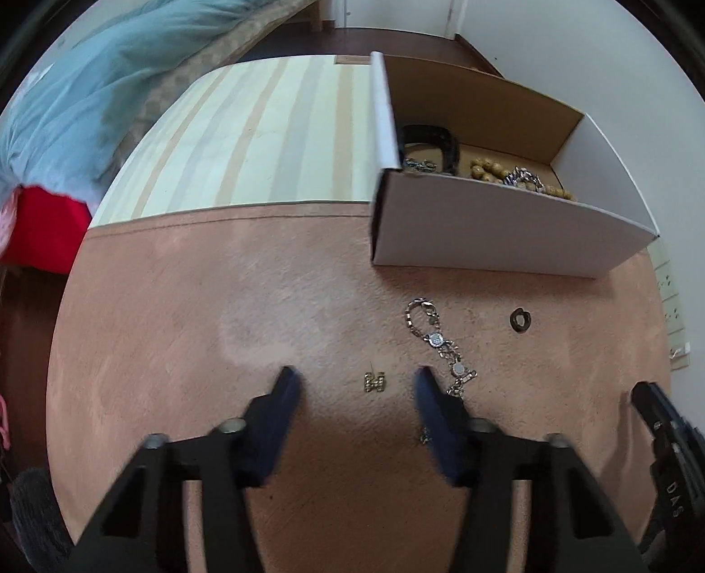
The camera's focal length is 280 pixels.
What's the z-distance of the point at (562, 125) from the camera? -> That's 14.8 centimeters.
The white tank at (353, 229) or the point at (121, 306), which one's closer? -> I can't spot any white tank.
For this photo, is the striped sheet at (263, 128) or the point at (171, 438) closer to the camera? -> Going with the point at (171, 438).
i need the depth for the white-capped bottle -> I can't spot any white-capped bottle.
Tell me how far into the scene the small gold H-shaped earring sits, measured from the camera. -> It's roughly 12.5 centimeters from the lens.
